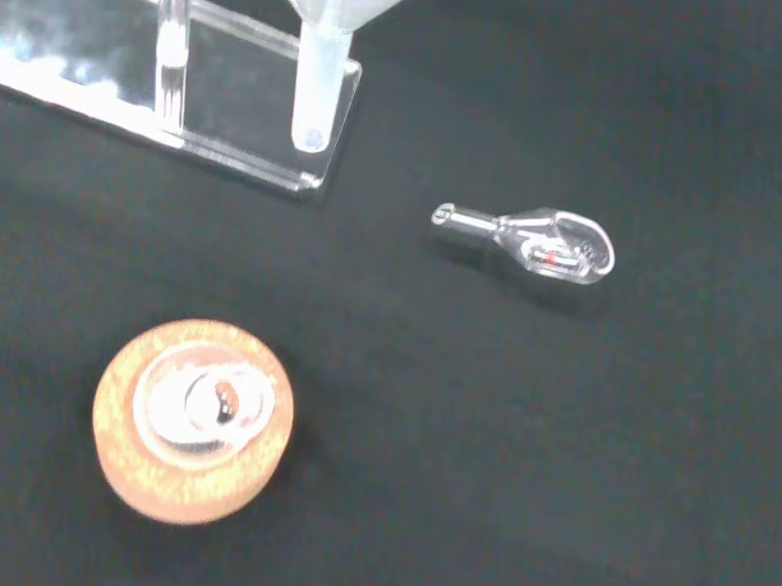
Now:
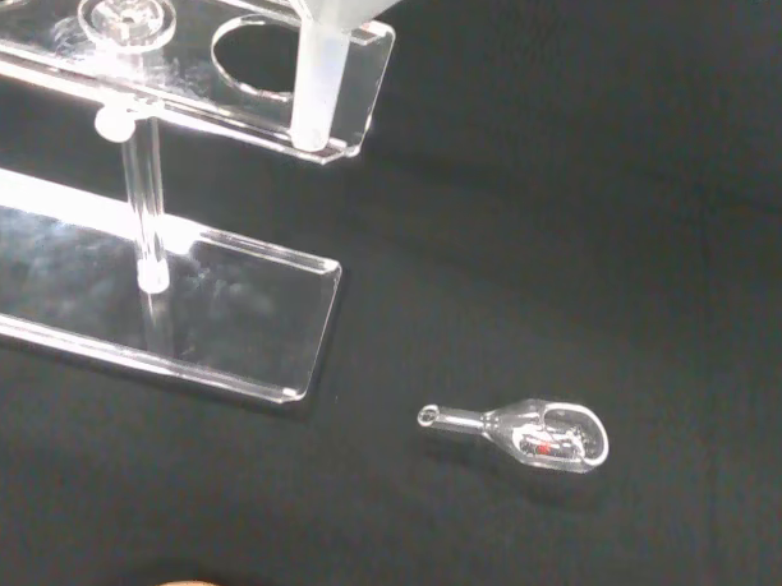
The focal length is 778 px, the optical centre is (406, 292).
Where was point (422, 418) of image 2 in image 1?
[436, 216]
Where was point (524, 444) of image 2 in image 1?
[533, 253]
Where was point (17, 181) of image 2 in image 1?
out of view
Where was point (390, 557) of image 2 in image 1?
[398, 338]
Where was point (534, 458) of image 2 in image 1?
[541, 267]
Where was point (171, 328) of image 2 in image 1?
[188, 103]
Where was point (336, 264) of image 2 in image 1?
[357, 67]
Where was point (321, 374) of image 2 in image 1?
[337, 167]
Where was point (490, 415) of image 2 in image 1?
[503, 219]
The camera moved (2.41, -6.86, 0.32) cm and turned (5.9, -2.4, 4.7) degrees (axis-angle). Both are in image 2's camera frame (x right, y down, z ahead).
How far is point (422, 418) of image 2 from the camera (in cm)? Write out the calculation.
Same point in image 1: (436, 216)
Lens distortion: small
Corrected for the turn = (436, 216) rotated by (-5.9, 2.4, -4.7) degrees = (465, 293)
Disparity in y = 293 − 418 = -125 px
Pixels from centre = 293 − 292 = 1 px
Depth = (focal length × move down − pixels from centre × move ahead) ÷ disparity = (778 × (-6.86) − 1 × 0.32) ÷ (-125) = (-5337.08 − 0.32) ÷ (-125) = -5337.4 ÷ (-125) = 42.7 cm
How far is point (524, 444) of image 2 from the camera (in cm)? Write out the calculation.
Same point in image 1: (533, 253)
Lens distortion: small
Corrected for the turn = (533, 253) rotated by (-5.9, 2.4, -4.7) degrees = (566, 321)
Disparity in y = 321 − 444 = -123 px
Pixels from centre = 321 − 292 = 29 px
Depth = (focal length × move down − pixels from centre × move ahead) ÷ disparity = (778 × (-6.86) − 29 × 0.32) ÷ (-123) = (-5337.08 − 9.28) ÷ (-123) = -5346.36 ÷ (-123) = 43.5 cm
